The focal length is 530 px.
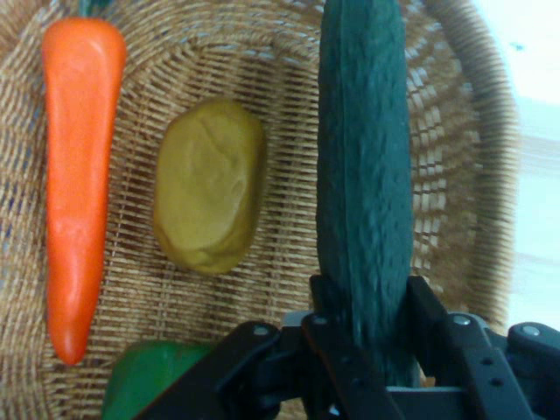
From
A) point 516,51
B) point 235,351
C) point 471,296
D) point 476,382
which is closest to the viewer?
point 476,382

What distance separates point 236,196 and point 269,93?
0.304ft

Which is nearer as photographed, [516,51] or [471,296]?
[471,296]

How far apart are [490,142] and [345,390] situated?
0.583 feet

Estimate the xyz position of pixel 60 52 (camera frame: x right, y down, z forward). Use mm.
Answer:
(-102, -73, 248)

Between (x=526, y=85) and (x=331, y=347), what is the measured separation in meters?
0.271

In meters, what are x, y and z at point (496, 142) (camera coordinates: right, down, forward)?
(0.097, -0.030, 0.239)

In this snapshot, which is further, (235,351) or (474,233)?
(474,233)

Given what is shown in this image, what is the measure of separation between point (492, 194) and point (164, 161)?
0.150m

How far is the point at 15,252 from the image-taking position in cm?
28.4

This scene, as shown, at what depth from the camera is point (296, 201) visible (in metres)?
0.301

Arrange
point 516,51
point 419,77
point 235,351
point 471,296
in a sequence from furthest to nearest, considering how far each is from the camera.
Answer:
point 516,51 > point 419,77 > point 471,296 > point 235,351

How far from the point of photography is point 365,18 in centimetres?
16.7

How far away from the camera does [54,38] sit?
248 millimetres

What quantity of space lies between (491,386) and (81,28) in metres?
0.232

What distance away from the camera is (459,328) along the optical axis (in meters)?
0.129

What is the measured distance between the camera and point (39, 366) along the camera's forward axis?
0.922ft

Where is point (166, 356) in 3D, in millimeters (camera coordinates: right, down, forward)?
(-49, 64, 230)

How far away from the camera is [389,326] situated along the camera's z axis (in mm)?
155

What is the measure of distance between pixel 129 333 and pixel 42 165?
0.104 metres

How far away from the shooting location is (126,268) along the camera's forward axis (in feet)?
0.959

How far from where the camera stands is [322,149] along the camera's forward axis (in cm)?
17.1
